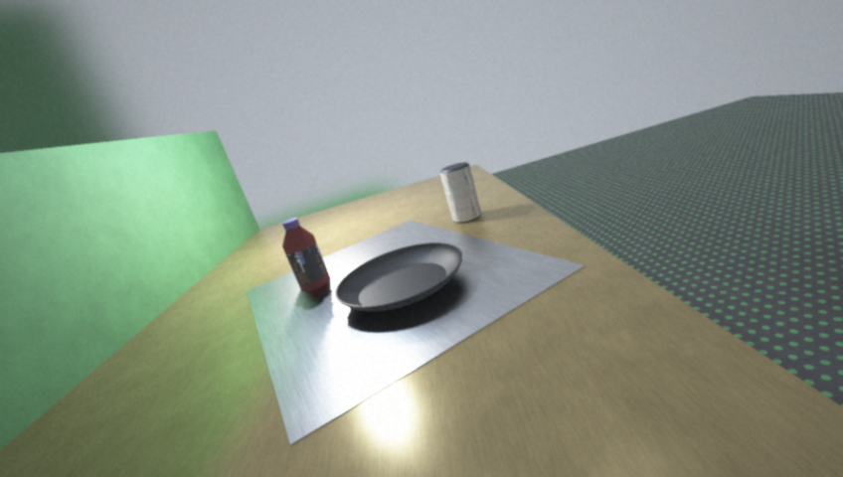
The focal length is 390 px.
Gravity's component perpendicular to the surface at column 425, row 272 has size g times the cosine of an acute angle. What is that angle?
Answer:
0°.
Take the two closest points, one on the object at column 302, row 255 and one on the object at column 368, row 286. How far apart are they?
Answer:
0.083 m.
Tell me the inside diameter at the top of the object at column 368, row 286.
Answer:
0.207 m.
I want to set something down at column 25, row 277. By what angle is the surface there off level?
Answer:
90°.
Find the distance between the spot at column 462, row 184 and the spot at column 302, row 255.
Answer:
0.357 m.
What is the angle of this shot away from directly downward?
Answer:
72°.
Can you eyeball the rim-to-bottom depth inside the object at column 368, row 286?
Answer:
0.024 m.
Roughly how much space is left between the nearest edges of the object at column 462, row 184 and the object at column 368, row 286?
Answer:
0.167 m.
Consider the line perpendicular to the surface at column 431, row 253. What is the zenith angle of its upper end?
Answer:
35°.
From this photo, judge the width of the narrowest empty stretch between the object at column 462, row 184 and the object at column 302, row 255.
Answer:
0.296 m.
